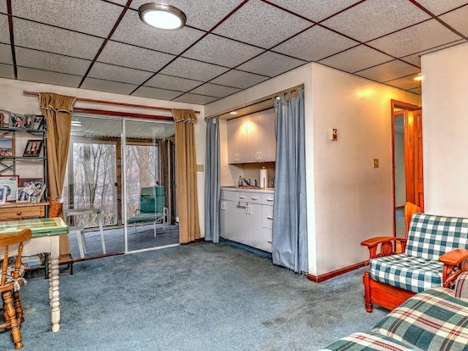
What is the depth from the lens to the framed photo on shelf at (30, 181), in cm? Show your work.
Edges: (18, 182), (43, 182)
Actual size across the view ≈ 31.8 cm
Size in pixels = 43 - 18 = 25 px
Focal length ≈ 310 px
Depth = focal length * actual size / size in pixels = 310 * 31.8 / 25 = 394.3 cm
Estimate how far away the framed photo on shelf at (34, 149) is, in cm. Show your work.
Edges: (22, 156), (43, 140)
Actual size across the view ≈ 33.3 cm
Size in pixels = sqrt((43 - 22)^2 + (156 - 140)^2) = 26 px
Depth = focal length * actual size / size in pixels = 310 * 33.3 / 26 = 397.0 cm
